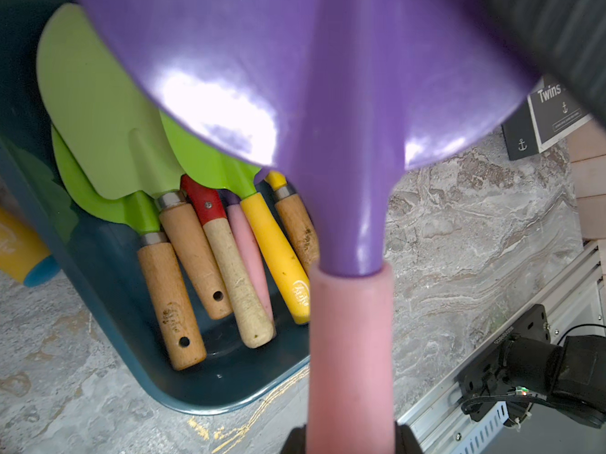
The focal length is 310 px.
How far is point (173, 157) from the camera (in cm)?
20.2
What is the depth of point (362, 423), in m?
0.064
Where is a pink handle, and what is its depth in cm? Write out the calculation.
Position in the image: (349, 429)
Opposite edges: (309, 396), (392, 396)
Span in the image = 392 − 309 = 83 px
True span ≈ 1.8 cm
Distance from the camera = focal length × true span / span in the image = 310 × 1.8 / 83 = 6.7 cm
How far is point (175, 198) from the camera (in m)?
0.205
